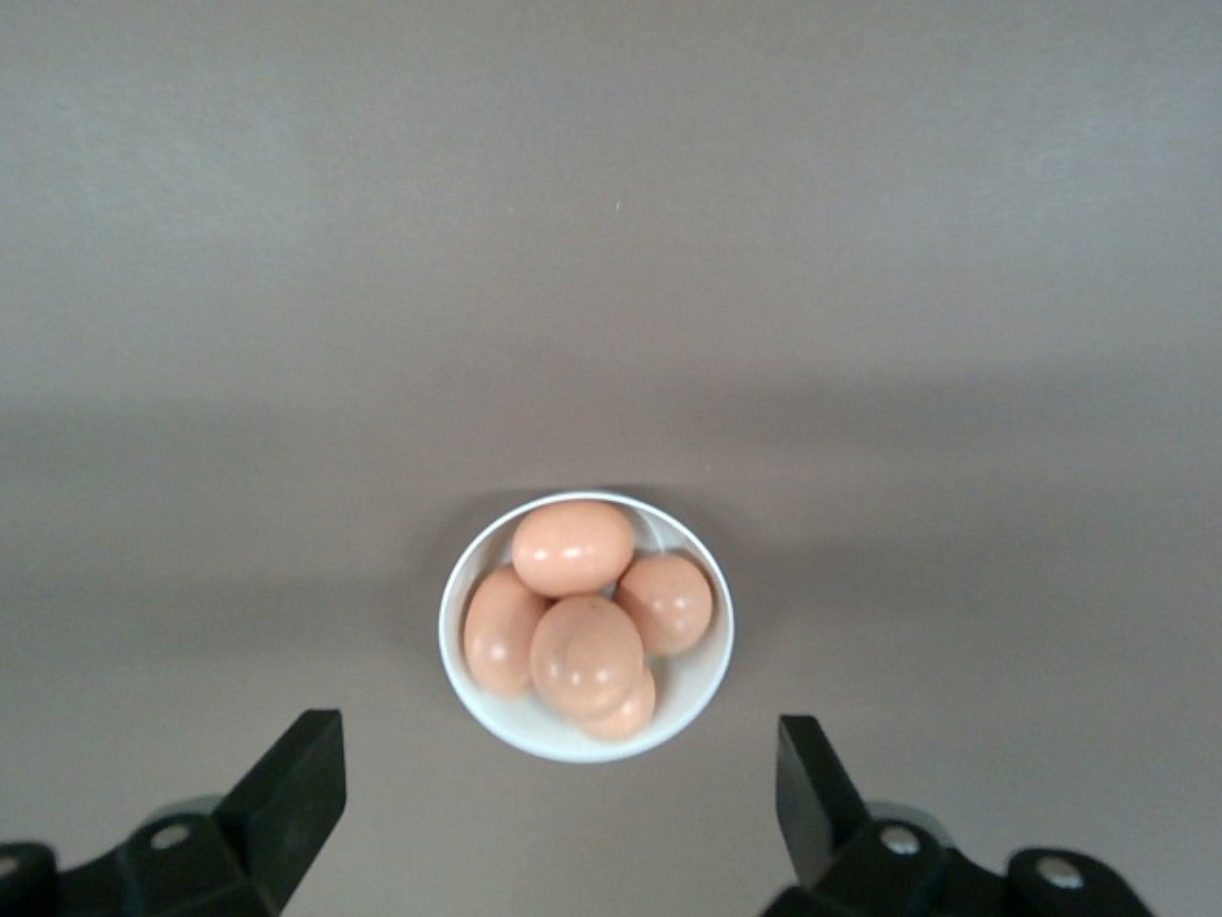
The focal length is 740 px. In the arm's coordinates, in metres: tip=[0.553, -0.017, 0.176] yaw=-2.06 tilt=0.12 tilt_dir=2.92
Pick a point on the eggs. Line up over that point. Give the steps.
Eggs: at (585, 648)
Going straight down, the gripper lands at: (573, 542)
Error right in the image ≈ 0.003 m
Error up in the image ≈ -0.029 m
Image right, in the arm's axes = (cos(yaw), sin(yaw)) = (cos(-2.06), sin(-2.06)) = (-0.470, -0.883)
Image up, in the arm's axes = (-sin(yaw), cos(yaw)) = (0.883, -0.470)
Move = error right × image right + error up × image up = 0.003 × (-0.470, -0.883) + (-0.029) × (0.883, -0.470) = (-0.027, 0.011) m
Goal = tip + move = (0.553, -0.017) + (-0.027, 0.011) = (0.526, -0.006) m
Length of the move = √((-0.027)² + 0.011²) = 0.029 m
Lined up before the move (within 0.02 m)? 0.029 ≥ 0.02, so no
